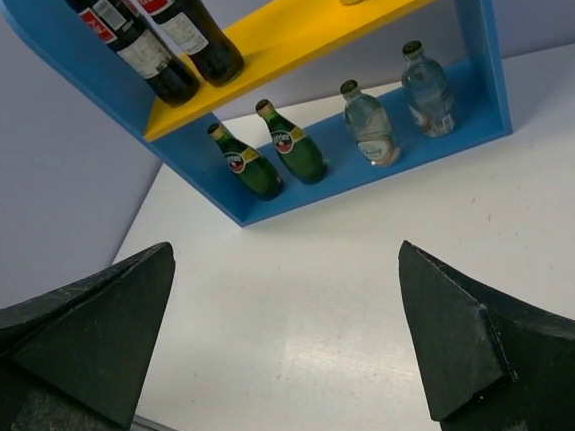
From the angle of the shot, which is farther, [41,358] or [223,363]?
[223,363]

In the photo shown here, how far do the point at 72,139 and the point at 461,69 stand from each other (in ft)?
2.78

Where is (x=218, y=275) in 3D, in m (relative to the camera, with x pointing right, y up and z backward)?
(-0.131, -0.114, -0.758)

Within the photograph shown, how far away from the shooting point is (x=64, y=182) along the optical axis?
894mm

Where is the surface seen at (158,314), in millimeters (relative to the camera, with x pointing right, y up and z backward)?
(-44, -34, -136)

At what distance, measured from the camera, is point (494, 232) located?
1.735 ft

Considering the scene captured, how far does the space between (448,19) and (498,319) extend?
721 millimetres

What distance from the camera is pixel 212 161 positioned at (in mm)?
738

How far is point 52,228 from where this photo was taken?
0.87 metres

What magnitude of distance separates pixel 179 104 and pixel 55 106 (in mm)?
468

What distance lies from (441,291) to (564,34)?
2.410ft

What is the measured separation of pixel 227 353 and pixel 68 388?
1.976ft

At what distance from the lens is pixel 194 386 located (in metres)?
0.65

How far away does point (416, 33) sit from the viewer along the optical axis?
2.287 feet

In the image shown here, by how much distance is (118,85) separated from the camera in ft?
1.93

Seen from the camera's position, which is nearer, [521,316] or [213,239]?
[521,316]

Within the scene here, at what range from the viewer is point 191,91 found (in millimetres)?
581

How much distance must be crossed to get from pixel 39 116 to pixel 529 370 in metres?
1.01

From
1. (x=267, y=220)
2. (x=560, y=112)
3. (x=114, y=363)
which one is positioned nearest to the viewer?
(x=114, y=363)

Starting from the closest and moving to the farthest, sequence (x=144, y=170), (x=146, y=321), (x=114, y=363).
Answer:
(x=114, y=363) → (x=146, y=321) → (x=144, y=170)

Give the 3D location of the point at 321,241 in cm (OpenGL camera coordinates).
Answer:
(5.8, -4.4, -67.4)

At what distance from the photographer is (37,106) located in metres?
0.85
